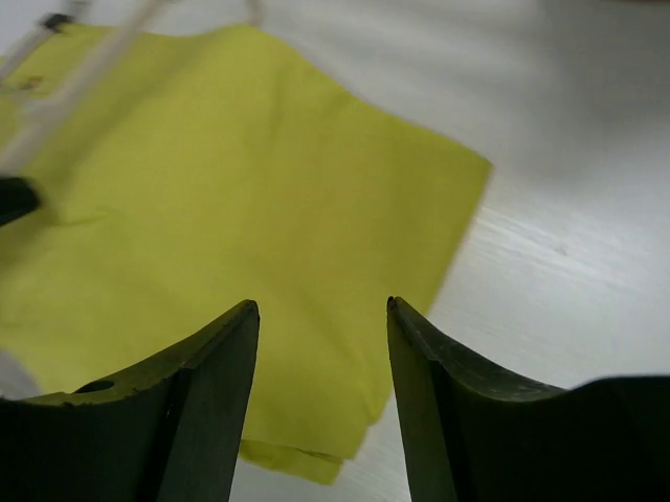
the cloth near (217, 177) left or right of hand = left
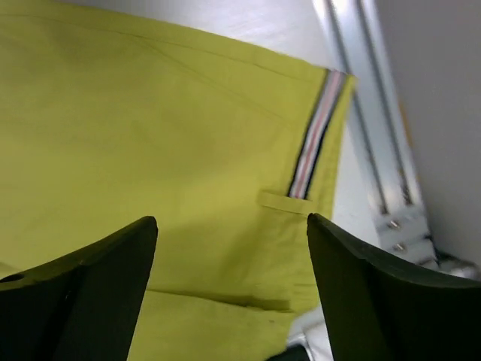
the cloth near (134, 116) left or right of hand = left
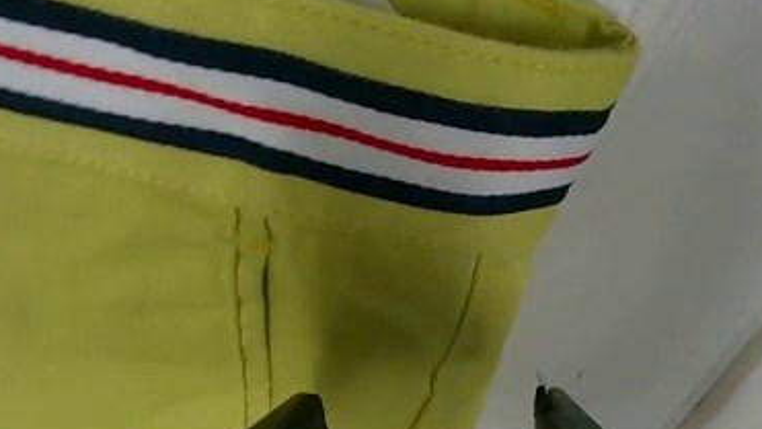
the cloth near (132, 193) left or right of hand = left
